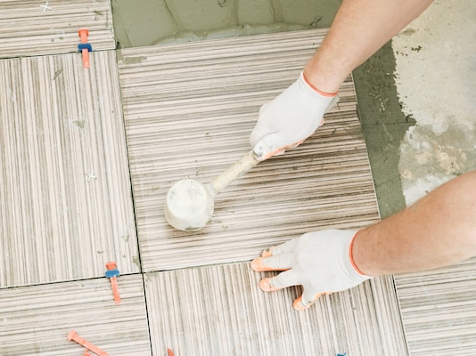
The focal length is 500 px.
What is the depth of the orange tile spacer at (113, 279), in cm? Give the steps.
Endpoints: (114, 261), (115, 303)
Physical size: about 10.0 cm
Apparent size = sqrt((115 - 114)^2 + (303 - 261)^2) = 42 px
Distance = focal length * physical size / apparent size = 500 * 10.0 / 42 = 119.0 cm
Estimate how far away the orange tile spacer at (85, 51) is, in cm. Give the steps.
Endpoints: (84, 28), (84, 68)
Physical size: about 10.6 cm
Apparent size = 68 - 28 = 40 px
Distance = focal length * physical size / apparent size = 500 * 10.6 / 40 = 132.5 cm
